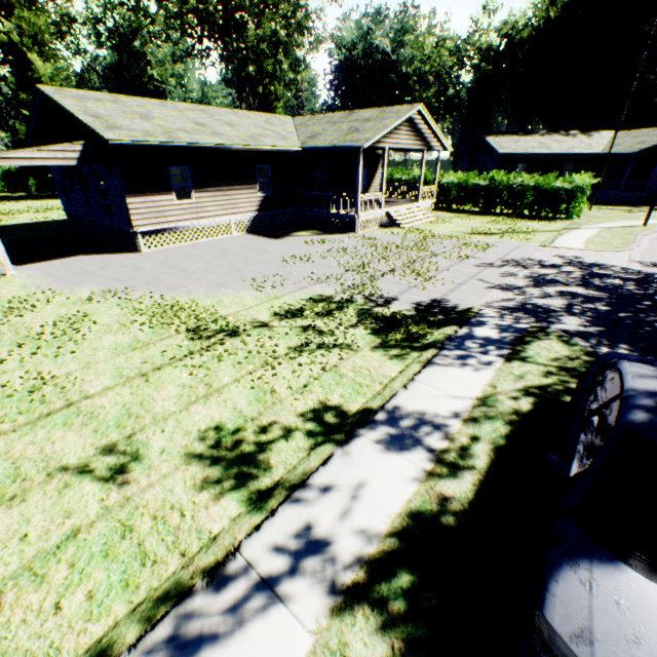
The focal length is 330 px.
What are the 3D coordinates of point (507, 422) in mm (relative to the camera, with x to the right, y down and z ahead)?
(2839, 1489, 5207)

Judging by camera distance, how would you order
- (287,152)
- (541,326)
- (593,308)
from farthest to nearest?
(287,152)
(593,308)
(541,326)

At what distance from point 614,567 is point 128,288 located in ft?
41.2

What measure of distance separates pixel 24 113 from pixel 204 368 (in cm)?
4550

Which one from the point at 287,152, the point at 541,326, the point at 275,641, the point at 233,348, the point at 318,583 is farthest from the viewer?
the point at 287,152

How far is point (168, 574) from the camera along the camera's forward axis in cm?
338

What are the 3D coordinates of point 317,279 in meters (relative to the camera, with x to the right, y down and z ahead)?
(-0.38, -1.72, 11.56)

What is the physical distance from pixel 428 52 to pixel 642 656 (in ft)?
191

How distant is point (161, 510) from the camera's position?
4000mm

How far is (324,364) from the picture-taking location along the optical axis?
6.81 metres

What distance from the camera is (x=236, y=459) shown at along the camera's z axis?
4688 mm

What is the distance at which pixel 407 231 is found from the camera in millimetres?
19516

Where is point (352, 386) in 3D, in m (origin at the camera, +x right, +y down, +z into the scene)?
(0.46, 1.10, 6.20)

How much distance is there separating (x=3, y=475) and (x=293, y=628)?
441 centimetres

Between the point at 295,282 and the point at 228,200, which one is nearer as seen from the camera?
the point at 295,282

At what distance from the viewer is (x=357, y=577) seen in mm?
3273

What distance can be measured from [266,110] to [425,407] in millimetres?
59759

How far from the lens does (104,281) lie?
11539 millimetres

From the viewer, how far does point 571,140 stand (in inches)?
1414

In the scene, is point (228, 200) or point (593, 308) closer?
point (593, 308)

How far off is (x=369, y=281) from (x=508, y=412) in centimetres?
702

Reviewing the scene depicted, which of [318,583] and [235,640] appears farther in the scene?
[318,583]

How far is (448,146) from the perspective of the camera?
23391 mm
